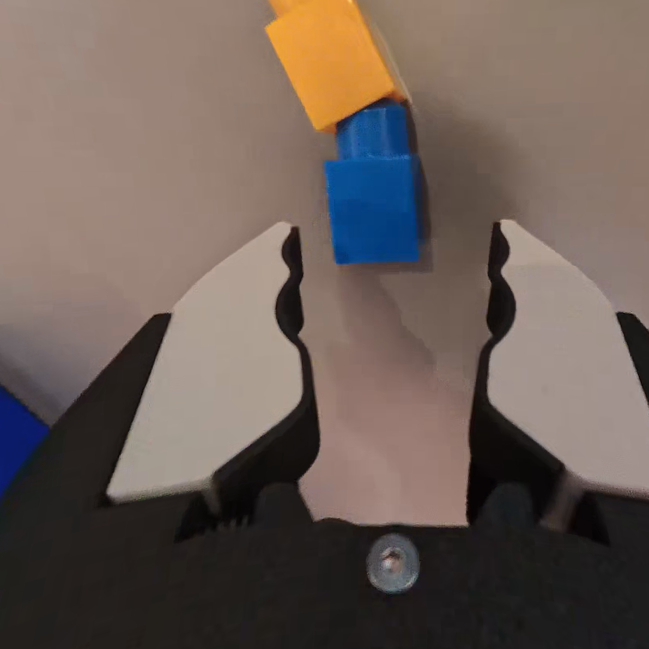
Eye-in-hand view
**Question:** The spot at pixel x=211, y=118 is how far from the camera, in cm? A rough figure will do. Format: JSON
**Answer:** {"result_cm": 19}

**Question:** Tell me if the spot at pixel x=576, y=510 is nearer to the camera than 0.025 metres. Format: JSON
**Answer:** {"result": false}

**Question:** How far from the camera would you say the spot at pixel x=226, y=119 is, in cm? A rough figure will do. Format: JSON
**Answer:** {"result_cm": 19}

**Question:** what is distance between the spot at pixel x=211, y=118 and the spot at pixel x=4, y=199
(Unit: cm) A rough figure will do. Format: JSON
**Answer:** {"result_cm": 12}

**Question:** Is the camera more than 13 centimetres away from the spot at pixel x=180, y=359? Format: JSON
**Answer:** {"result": false}

